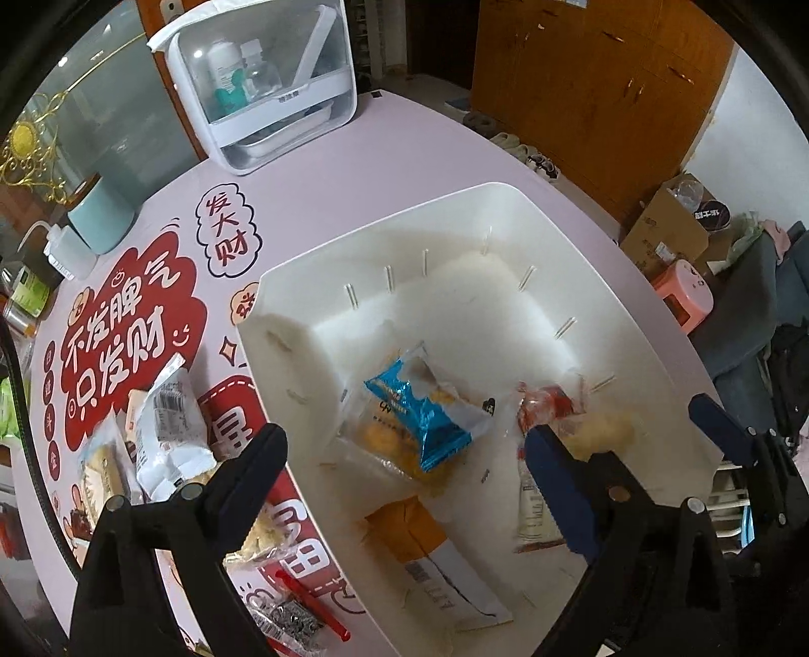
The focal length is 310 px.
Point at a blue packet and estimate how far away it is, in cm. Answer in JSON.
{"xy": [445, 423], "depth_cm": 18.4}
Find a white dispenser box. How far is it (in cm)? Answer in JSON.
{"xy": [279, 101], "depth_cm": 31.0}
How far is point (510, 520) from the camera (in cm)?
20.6
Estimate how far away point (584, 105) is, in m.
1.03
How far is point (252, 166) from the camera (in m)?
0.38
